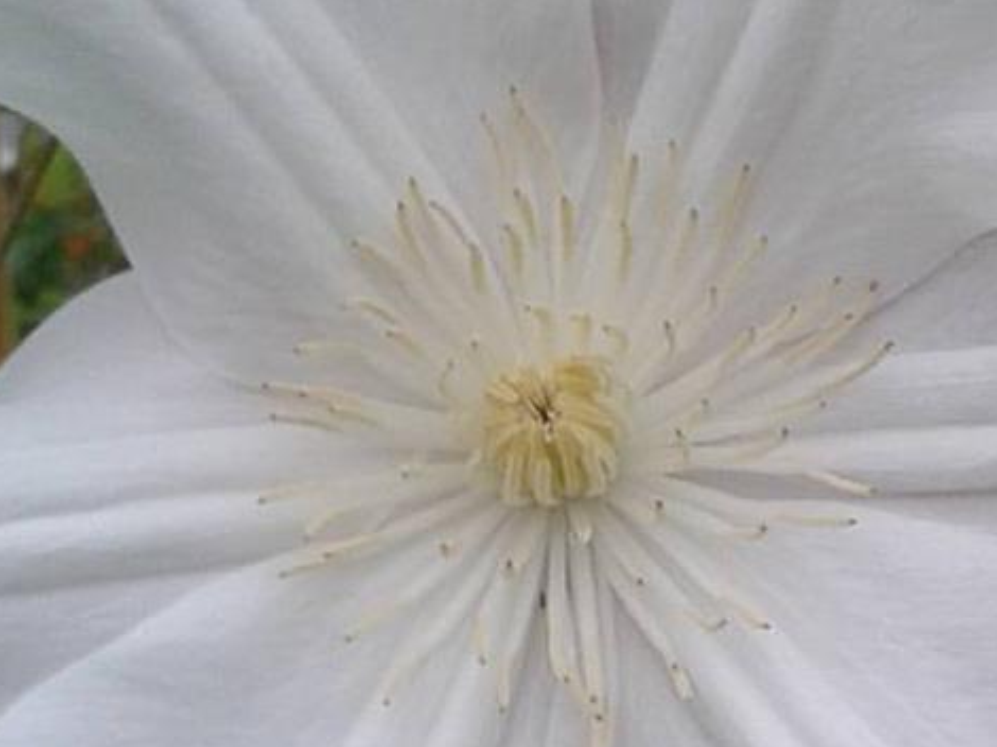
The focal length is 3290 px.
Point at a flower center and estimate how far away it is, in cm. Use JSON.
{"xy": [569, 423], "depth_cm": 28.0}
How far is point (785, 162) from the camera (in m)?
0.272
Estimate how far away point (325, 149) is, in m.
0.271
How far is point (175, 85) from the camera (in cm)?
26.7
